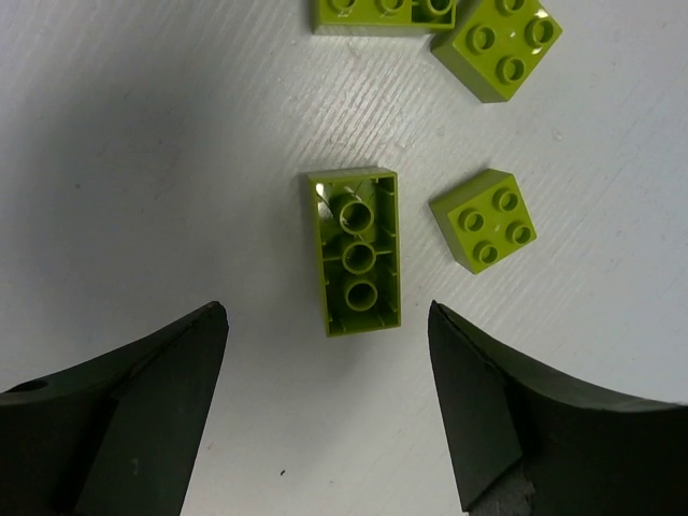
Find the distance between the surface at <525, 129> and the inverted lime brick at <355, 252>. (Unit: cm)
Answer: 9.2 centimetres
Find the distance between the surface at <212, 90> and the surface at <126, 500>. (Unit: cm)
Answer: 13.2 centimetres
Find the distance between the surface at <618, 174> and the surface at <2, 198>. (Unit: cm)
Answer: 26.1 centimetres
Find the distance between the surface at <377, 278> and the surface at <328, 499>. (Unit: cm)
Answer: 13.9 centimetres
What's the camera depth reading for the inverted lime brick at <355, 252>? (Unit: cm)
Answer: 17.2 centimetres
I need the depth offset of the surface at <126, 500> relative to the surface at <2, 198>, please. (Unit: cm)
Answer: -7.1 centimetres
